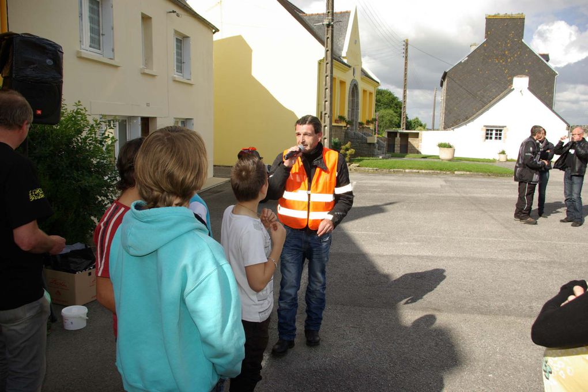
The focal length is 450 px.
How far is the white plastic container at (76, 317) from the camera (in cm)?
428.5
